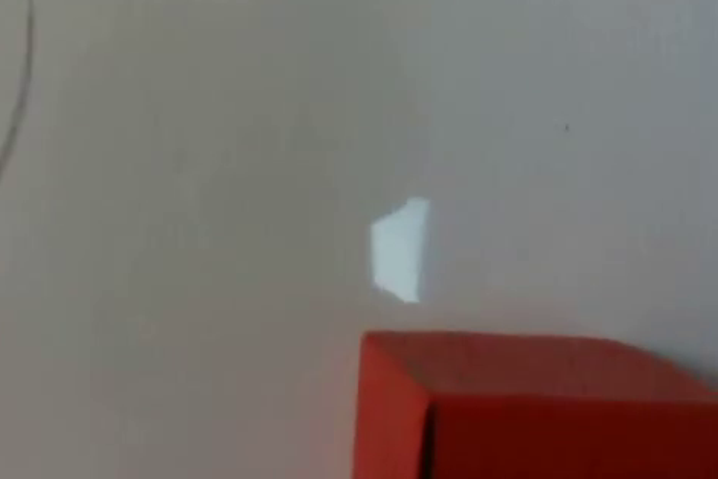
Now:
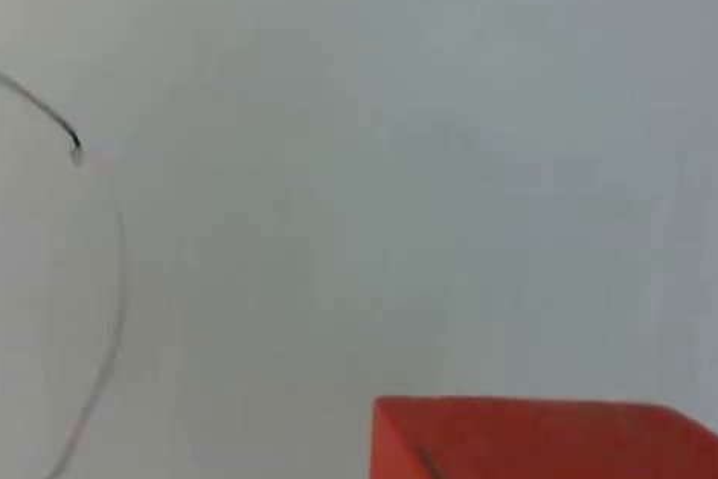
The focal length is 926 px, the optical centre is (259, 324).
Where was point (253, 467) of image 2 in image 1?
[260, 297]
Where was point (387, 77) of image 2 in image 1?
out of view
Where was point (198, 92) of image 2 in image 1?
out of view
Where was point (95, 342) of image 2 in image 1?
[4, 129]
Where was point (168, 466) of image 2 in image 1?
[136, 305]
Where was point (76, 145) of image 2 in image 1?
out of view
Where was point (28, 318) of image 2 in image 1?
out of view
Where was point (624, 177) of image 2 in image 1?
out of view
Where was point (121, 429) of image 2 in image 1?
[60, 257]
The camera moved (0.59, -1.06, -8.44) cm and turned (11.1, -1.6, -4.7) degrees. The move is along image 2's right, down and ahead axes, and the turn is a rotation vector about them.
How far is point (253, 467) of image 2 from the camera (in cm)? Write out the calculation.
Same point in image 1: (260, 297)
Lens distortion: small
Without the rotation = (260, 297) rotated by (-11.1, 1.6, 4.7) degrees = (281, 479)
Disparity in x = 281 - 253 = 28 px
Pixels from centre = 281 - 259 = 22 px
Depth = (focal length * move right - pixels from centre * move ahead) / disparity = (926 * 0.59 - 22 * (-8.44)) / 28 = (546.34 - (-185.68)) / 28 = 732.02 / 28 = 26.1 cm
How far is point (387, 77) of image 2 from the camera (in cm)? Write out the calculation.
Same point in image 1: out of view, so can't triangulate
Estimated depth ~ 26.1 cm
